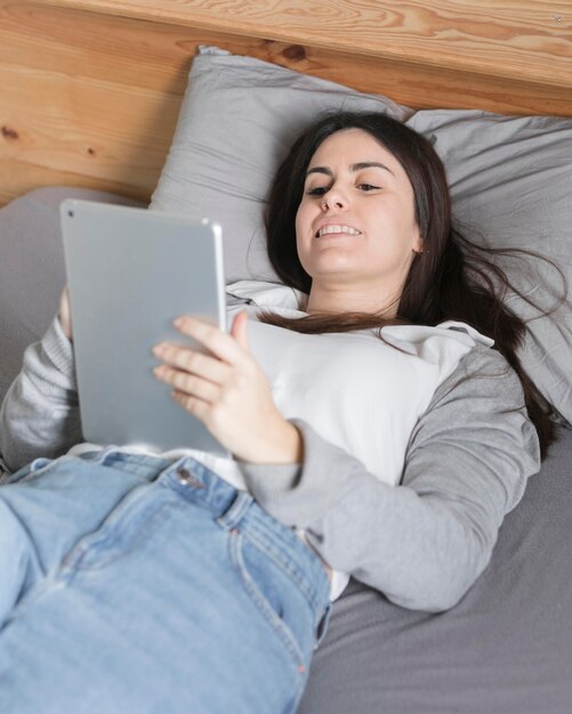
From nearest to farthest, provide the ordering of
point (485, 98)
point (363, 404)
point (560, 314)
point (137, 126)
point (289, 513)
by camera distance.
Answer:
point (289, 513) → point (363, 404) → point (560, 314) → point (485, 98) → point (137, 126)

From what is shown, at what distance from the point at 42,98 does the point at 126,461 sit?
3.90 feet

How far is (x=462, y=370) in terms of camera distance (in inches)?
47.6

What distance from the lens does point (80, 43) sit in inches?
74.2

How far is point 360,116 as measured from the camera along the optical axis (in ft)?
4.74

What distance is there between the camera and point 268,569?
947 millimetres

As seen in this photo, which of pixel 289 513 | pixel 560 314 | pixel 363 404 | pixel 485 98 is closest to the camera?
pixel 289 513

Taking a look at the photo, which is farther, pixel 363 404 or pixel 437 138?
pixel 437 138

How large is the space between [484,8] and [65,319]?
87 centimetres

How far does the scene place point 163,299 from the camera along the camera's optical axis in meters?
0.92

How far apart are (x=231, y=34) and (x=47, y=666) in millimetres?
1274

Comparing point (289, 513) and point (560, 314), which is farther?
point (560, 314)

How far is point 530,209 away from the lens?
56.4 inches

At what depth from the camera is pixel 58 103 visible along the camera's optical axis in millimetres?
1964

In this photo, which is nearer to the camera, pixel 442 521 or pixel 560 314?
pixel 442 521

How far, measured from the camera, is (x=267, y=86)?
165 centimetres

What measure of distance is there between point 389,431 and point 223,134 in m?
0.74

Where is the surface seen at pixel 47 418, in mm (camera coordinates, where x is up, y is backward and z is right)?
(-77, -1165, -300)

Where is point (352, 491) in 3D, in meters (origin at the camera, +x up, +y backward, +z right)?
(-0.13, -0.92, 0.07)

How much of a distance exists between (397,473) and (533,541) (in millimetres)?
219

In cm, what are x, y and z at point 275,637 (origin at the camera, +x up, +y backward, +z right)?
(-28, -92, -1)

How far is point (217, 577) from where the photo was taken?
3.02 feet

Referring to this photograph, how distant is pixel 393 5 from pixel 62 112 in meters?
0.78
